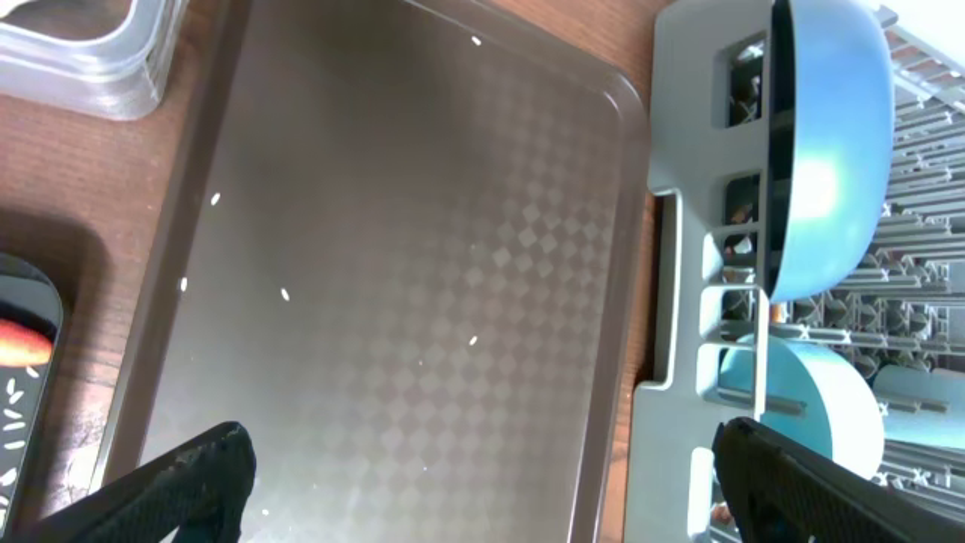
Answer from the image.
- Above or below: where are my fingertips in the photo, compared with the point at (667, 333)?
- below
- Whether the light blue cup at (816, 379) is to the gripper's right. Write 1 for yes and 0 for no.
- 1
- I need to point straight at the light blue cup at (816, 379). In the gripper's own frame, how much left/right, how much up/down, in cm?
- right: 20.4 centimeters / down: 11.9 centimeters
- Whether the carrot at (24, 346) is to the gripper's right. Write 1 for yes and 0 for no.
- 0
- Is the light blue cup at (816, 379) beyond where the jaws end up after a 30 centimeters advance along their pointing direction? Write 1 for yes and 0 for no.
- 0
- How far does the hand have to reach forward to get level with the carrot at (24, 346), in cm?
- 10.4 centimeters
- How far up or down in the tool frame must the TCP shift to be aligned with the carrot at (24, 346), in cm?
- down: 5.0 centimeters
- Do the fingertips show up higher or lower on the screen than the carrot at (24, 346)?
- lower
